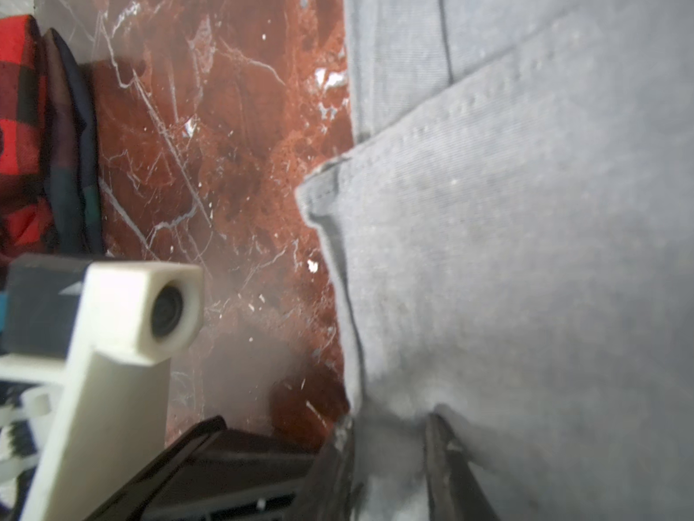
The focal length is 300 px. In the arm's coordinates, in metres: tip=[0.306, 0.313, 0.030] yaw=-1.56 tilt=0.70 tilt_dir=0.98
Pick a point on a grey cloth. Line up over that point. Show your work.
Grey cloth: at (568, 225)
Where the gripper would land: (402, 409)
Offset right in the picture ≈ 0.047 m
Offset up in the picture ≈ 0.059 m
Picture right, in the arm's axes = (cos(yaw), sin(yaw)) = (cos(-1.56), sin(-1.56)) = (0.011, -1.000)
Picture up, in the arm's axes = (-sin(yaw), cos(yaw)) = (1.000, 0.011)
Move = offset right · picture right + offset up · picture up = 0.047 · (0.011, -1.000) + 0.059 · (1.000, 0.011) = (0.060, -0.046) m
New position = tip + move = (0.306, 0.313) + (0.060, -0.046) = (0.366, 0.267) m
Distance to move = √(0.060² + (-0.046)²) = 0.076 m
Lined up already (within 0.02 m)? 0.076 ≥ 0.02, so no
